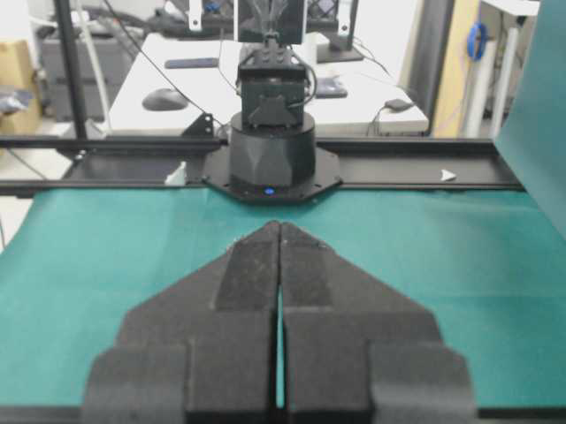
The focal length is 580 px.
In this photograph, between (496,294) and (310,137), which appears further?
(310,137)

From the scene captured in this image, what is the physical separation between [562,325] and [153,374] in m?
0.59

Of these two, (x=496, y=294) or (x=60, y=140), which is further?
(x=60, y=140)

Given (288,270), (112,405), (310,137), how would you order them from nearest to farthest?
(112,405), (288,270), (310,137)

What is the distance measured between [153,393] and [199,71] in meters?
1.31

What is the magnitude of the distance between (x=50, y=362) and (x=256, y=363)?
48.5cm

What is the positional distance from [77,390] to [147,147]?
507 mm

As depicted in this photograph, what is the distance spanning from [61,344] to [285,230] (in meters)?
0.46

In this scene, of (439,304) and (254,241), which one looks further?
(439,304)

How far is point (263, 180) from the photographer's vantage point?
779mm

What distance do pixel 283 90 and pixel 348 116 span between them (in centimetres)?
45.3

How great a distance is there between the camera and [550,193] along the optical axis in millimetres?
741

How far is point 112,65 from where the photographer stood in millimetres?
3055

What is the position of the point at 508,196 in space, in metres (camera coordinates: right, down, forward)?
(0.323, -0.034, 0.808)

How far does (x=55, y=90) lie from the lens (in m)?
3.26

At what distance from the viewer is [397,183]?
832 millimetres

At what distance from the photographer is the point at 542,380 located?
512mm

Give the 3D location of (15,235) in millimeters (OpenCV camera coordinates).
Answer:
(-323, 18, 702)

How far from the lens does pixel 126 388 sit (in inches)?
3.11

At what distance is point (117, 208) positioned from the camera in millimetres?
762

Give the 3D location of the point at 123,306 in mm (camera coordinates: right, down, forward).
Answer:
(-160, 89, 589)

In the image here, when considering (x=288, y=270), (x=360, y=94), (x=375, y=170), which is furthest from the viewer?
(x=360, y=94)

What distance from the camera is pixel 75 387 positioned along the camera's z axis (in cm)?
49.2
